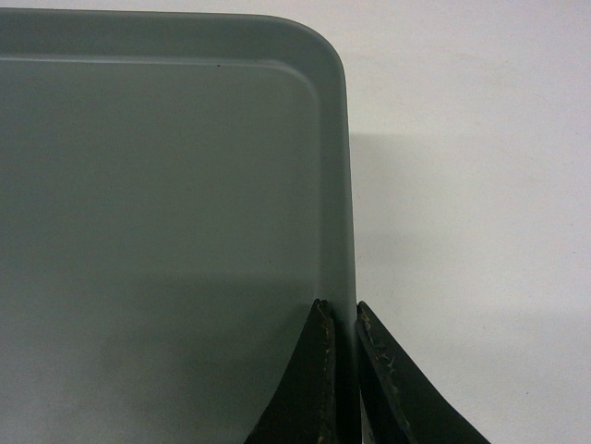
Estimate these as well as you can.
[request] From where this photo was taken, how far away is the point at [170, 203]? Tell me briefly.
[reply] Close to 4.8 inches.
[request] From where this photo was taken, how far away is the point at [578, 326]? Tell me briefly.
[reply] Close to 6.7 inches.
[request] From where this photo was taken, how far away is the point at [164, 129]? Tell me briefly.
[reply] Close to 5.5 inches.
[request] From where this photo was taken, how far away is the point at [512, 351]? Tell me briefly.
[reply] Close to 6.4 inches.
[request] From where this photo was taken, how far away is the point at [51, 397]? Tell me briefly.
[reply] Close to 3.6 inches.
